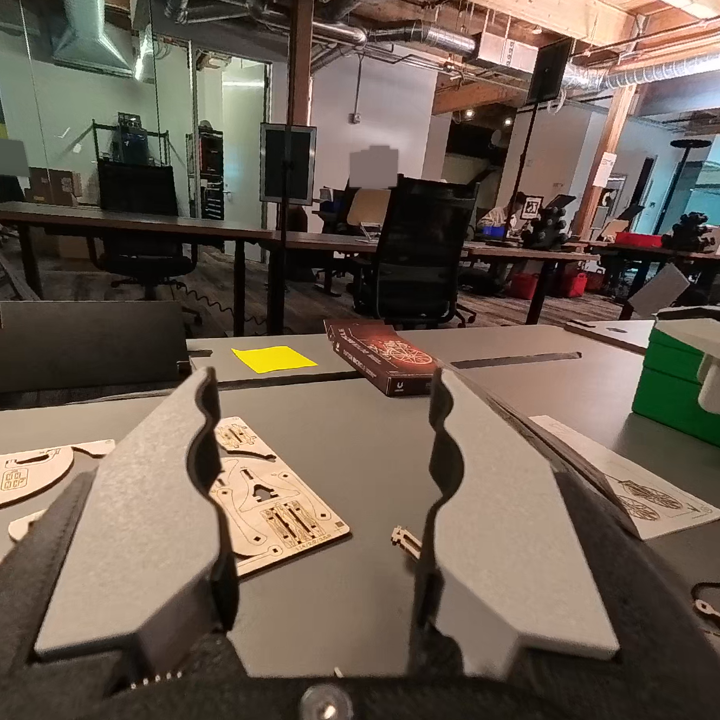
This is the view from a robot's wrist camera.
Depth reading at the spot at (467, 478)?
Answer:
about 90 millimeters
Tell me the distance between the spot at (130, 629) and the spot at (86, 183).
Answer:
about 6089 millimeters
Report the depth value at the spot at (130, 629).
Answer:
about 55 millimeters
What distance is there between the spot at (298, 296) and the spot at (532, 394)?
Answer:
about 4218 millimeters
